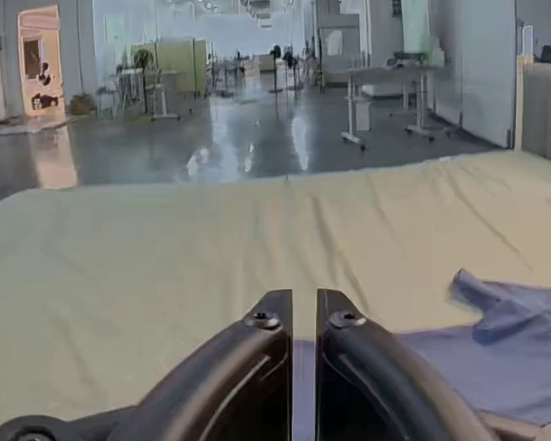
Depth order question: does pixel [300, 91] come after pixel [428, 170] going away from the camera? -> Yes.
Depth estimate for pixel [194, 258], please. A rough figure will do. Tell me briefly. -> It's 32 inches away.
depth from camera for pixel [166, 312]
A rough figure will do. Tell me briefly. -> Roughly 25 inches.
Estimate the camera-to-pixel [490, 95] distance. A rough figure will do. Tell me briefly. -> Somewhere near 113 inches.
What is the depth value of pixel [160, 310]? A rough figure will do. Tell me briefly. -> Depth: 25 inches.
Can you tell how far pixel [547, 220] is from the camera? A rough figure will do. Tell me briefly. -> Pixel [547, 220] sits about 30 inches away.
